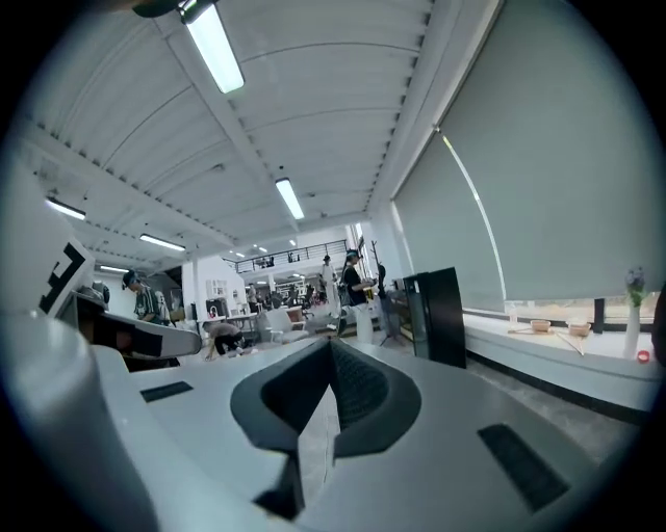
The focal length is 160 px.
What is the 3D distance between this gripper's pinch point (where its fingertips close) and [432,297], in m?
1.419

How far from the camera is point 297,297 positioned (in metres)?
4.592

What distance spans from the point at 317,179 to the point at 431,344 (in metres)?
2.696

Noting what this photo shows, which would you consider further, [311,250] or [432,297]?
[311,250]

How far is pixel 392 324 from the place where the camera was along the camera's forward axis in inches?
102.39

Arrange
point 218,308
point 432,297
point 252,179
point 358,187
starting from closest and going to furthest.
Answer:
point 432,297 → point 252,179 → point 358,187 → point 218,308

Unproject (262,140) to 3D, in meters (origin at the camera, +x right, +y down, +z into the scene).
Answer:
(-0.821, -1.414, 1.456)

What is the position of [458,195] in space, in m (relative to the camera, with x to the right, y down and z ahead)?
(1.329, -0.712, 1.337)

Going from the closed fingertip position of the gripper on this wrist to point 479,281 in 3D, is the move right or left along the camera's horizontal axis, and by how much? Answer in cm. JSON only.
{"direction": "right", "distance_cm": 152.3}

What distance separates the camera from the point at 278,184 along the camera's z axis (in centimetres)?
184.7

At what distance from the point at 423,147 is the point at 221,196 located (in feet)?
10.007

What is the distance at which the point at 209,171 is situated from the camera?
5.222ft

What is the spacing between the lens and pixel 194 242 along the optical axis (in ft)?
10.465

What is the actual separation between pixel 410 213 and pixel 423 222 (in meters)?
0.370

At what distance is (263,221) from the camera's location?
3.321m

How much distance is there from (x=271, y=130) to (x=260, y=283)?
4166mm

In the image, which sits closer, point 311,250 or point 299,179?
point 299,179

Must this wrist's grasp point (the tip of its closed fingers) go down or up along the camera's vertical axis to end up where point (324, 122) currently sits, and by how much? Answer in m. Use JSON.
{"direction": "up", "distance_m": 1.632}

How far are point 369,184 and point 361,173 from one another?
458 mm

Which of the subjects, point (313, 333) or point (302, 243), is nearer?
point (313, 333)

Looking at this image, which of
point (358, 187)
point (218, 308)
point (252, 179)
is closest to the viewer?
point (252, 179)

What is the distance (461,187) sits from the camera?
126.0 cm

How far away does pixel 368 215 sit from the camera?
3.950 metres

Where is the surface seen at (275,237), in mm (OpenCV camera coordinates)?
(-1474, -634, 3795)

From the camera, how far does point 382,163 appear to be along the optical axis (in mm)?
2298

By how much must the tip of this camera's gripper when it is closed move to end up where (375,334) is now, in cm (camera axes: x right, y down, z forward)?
(83.3, 137.8, 280.5)

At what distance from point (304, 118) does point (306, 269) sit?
3732 mm
